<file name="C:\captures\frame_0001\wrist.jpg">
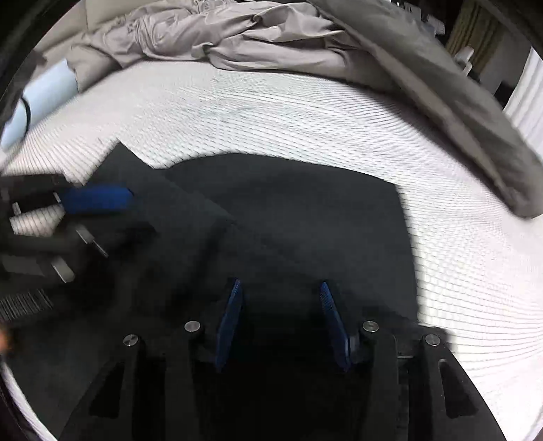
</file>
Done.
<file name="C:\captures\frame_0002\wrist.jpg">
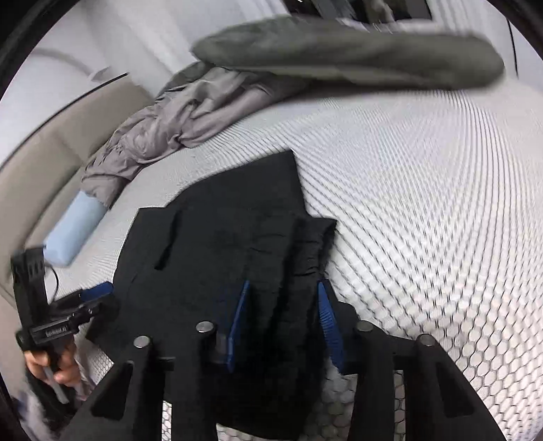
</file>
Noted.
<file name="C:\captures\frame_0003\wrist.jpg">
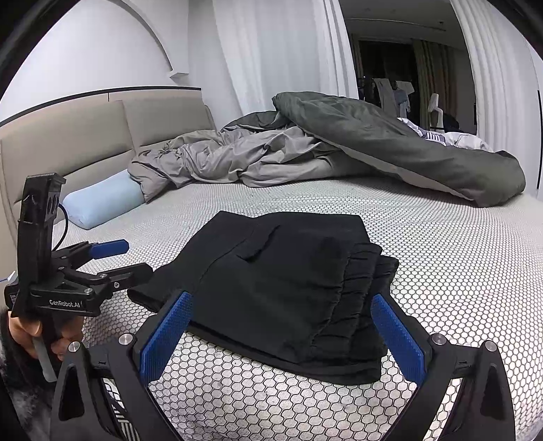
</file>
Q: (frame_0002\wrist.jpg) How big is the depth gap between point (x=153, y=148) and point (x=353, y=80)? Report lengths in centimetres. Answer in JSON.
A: {"value_cm": 34.0}
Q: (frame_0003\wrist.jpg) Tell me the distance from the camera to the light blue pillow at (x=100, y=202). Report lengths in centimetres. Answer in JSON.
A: {"value_cm": 69.0}
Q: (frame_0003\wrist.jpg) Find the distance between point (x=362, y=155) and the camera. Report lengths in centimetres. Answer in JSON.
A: {"value_cm": 56.6}
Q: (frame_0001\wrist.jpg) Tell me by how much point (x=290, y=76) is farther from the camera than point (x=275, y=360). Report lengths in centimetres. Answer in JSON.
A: {"value_cm": 26.2}
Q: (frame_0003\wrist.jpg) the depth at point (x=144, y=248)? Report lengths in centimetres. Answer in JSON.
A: {"value_cm": 40.9}
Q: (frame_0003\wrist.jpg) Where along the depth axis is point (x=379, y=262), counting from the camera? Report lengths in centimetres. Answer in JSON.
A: {"value_cm": 19.2}
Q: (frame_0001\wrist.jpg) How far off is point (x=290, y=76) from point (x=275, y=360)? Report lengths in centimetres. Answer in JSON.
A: {"value_cm": 46.7}
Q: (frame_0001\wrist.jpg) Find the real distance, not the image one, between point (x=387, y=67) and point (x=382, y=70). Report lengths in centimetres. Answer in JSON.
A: {"value_cm": 3.7}
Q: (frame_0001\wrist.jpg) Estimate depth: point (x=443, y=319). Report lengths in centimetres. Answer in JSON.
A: {"value_cm": 11.2}
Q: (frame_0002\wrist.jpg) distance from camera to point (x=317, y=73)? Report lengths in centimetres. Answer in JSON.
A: {"value_cm": 40.3}
